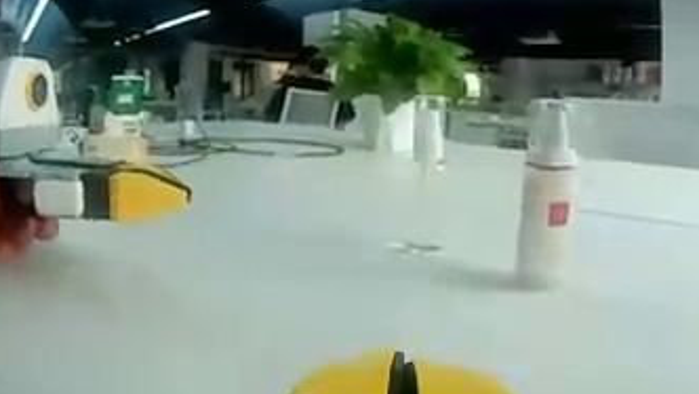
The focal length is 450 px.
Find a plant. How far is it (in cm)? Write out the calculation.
Position in the image: (398, 60)
Edges: (335, 69), (465, 57)
Size in the image = sqrt((465 - 335)**2 + (69 - 57)**2) = 131 px
True size ~ 29.8 cm
Depth = focal length * true size / size in the image = 450 * 29.8 / 131 = 102.4 cm
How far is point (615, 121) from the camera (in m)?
1.148
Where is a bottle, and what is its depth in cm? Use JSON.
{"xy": [552, 161], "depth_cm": 28.1}
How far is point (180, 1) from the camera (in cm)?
478.0
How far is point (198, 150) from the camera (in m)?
0.854
